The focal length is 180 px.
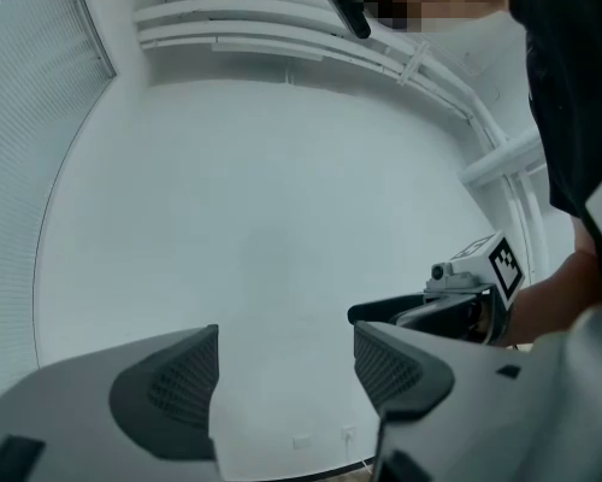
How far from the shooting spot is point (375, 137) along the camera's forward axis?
1.16 m

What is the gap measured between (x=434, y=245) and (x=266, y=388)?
1.27 metres

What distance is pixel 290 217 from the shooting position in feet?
2.90

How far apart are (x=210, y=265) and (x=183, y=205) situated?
331 millimetres

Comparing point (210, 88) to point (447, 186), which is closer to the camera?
point (210, 88)

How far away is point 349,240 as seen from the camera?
0.93m

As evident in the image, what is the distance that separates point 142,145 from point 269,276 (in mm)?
1083

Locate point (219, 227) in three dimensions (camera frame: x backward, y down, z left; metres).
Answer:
(-0.790, -0.064, 0.377)

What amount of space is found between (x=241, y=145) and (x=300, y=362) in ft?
3.79

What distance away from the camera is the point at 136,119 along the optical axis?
0.79 metres

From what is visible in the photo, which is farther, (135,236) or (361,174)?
(361,174)

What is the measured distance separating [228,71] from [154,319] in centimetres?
176.9

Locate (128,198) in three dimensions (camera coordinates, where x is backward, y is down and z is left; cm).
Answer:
(-69.8, -22.0, 90.0)

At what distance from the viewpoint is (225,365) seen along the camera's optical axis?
66.2cm

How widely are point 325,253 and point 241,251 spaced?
0.40 metres

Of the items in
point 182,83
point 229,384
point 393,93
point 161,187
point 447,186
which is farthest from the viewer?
point 393,93

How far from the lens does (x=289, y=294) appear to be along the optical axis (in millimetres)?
801

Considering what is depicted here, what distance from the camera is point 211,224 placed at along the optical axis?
2.568 feet

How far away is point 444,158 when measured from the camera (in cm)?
134.7

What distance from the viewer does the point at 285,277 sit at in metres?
0.81

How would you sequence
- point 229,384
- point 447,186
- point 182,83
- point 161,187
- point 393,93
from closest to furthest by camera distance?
point 229,384, point 161,187, point 182,83, point 447,186, point 393,93

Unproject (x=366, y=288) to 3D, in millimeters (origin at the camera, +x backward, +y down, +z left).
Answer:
(-895, 243, -336)
